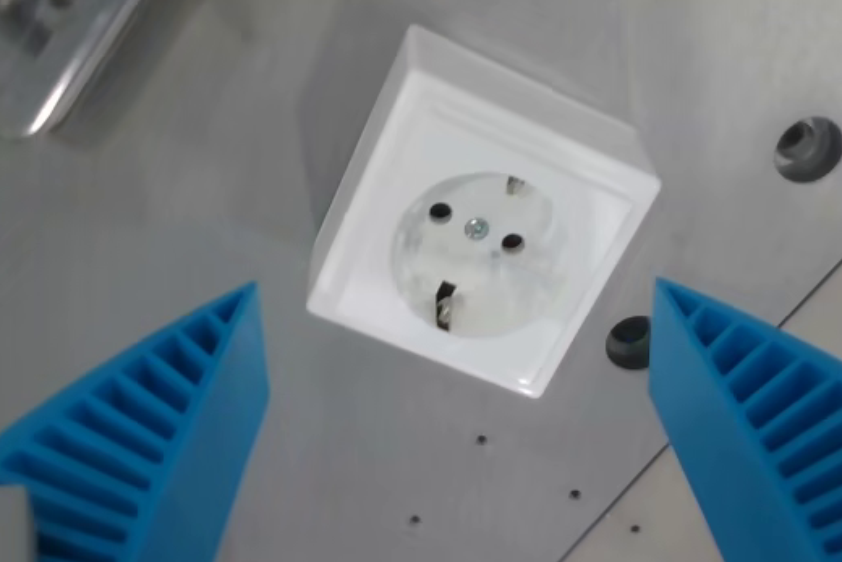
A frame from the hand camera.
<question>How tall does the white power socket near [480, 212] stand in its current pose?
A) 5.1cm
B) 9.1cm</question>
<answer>A</answer>
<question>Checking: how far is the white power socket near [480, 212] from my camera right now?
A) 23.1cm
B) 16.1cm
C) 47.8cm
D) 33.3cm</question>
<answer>A</answer>
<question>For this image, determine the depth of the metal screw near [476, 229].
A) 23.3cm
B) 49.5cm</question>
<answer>A</answer>
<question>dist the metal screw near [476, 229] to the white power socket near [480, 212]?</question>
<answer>0.4cm</answer>
